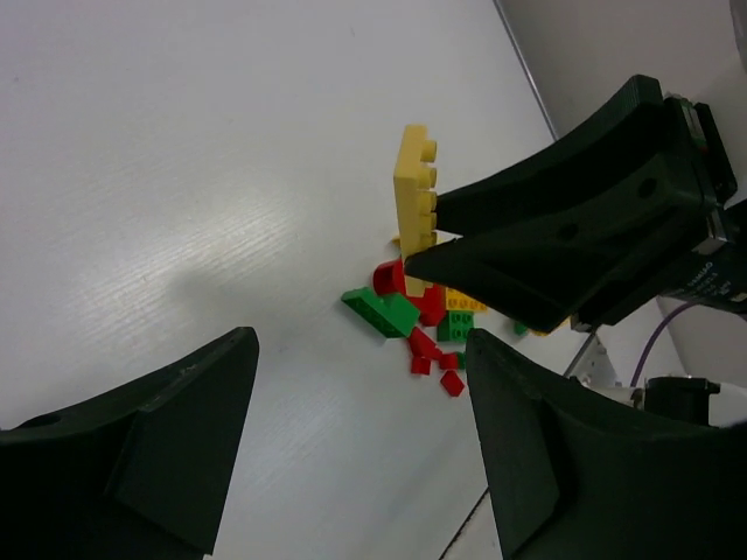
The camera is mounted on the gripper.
Which of the pale yellow lego @ (413,174) and the red lego @ (452,384) is closer to the fingertips of the robot arm?
=> pale yellow lego
